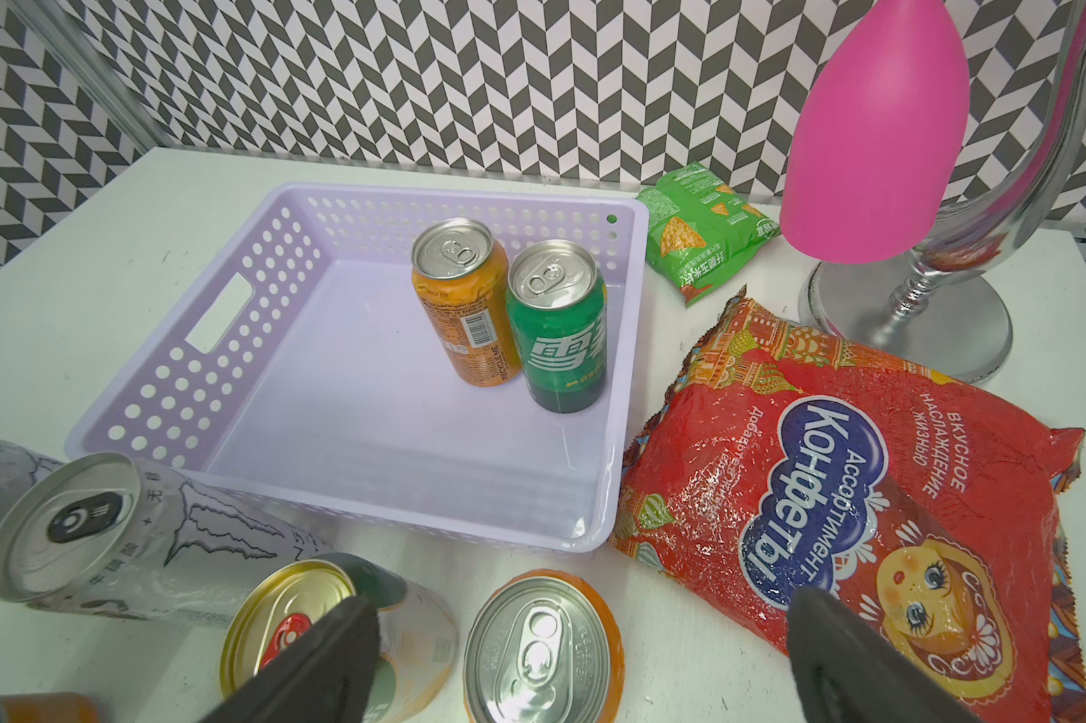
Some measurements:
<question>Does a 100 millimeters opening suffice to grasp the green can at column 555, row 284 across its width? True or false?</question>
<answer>True</answer>
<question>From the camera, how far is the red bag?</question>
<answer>255 millimeters</answer>
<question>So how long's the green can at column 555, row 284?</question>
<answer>120 millimeters</answer>
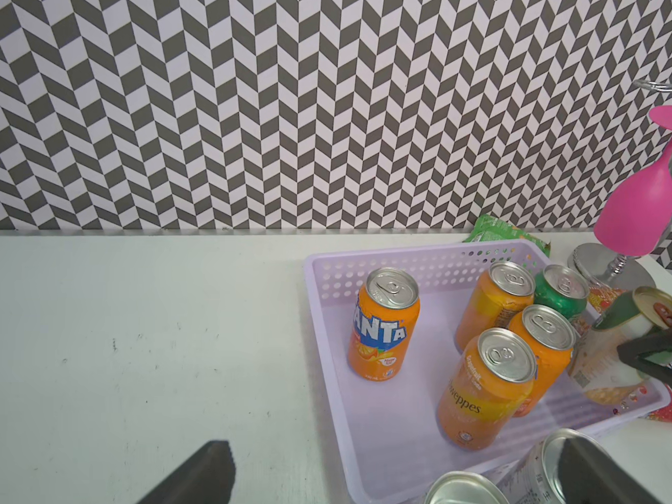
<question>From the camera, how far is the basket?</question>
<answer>345 millimeters</answer>
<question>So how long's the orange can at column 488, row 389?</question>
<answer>122 millimeters</answer>
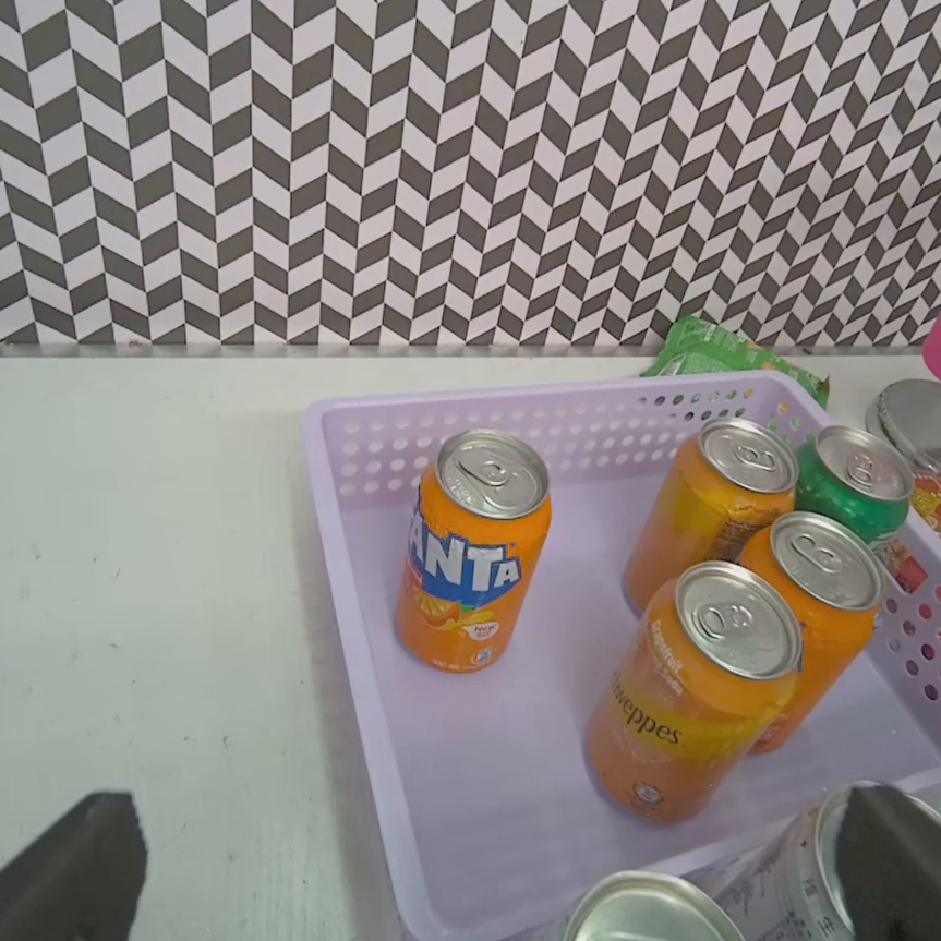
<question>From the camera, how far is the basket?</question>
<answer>342 millimeters</answer>
